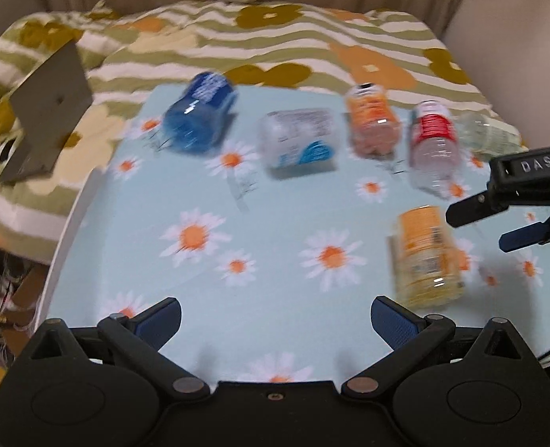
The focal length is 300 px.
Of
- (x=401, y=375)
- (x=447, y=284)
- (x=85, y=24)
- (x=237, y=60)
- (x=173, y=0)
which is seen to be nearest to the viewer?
(x=401, y=375)

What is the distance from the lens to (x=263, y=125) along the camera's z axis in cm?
28.8

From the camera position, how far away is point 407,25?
0.992m

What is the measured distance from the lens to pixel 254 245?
0.896ft

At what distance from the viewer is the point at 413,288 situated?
0.223m

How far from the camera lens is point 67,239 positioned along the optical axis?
0.741ft

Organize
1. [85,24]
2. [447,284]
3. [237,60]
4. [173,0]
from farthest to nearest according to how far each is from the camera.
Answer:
[173,0] → [85,24] → [237,60] → [447,284]

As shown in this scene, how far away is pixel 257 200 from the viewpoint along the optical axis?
299 mm

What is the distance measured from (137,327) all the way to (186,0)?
148.8 cm

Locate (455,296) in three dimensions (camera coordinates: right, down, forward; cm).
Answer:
(15.4, 6.1, 21.4)

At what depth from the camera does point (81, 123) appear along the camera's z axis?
603 millimetres

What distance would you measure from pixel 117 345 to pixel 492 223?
1.350 ft

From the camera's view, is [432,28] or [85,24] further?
[432,28]

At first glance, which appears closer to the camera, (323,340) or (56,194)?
(323,340)

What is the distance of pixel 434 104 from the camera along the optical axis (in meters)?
0.332

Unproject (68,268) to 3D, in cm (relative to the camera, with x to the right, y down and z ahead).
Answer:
(-18.9, 4.0, 22.0)

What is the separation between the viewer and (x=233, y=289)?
250 millimetres

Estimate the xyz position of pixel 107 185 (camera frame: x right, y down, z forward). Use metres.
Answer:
(-0.185, -0.043, 0.287)

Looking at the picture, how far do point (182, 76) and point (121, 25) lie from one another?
52.8 centimetres

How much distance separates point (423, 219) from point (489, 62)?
3.884 ft

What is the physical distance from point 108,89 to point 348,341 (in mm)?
866

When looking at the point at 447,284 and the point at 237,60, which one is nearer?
the point at 447,284

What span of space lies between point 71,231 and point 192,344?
15.5 cm
